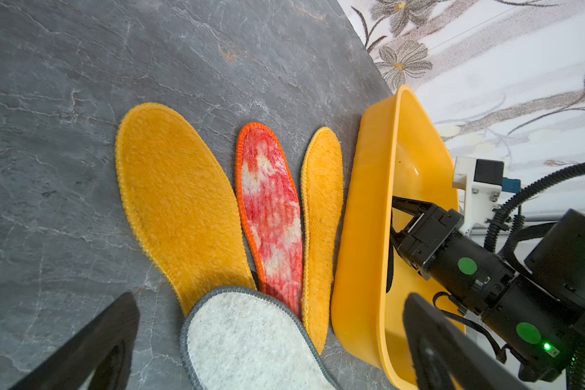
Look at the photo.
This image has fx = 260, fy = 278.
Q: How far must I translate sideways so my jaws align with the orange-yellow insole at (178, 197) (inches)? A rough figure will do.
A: left 3
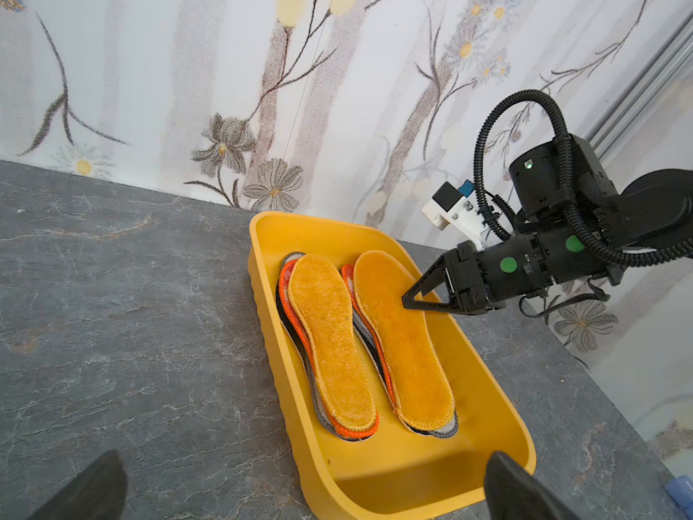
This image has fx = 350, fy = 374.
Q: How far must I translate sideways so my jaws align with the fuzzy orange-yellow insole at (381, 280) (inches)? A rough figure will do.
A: right 4
